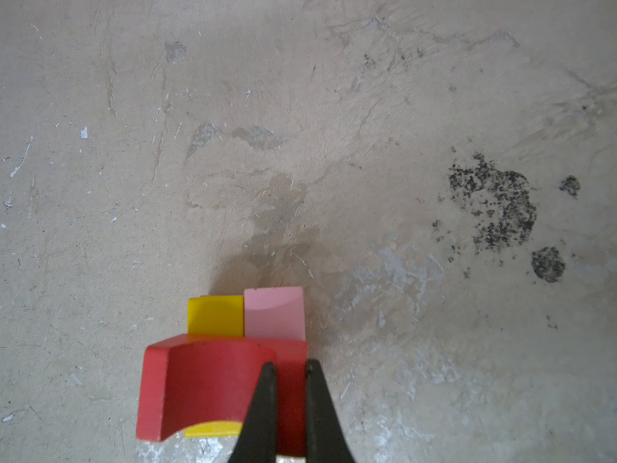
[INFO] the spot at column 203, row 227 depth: 16 cm
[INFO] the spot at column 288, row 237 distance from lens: 16 cm
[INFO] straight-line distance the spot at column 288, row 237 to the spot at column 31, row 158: 19 cm
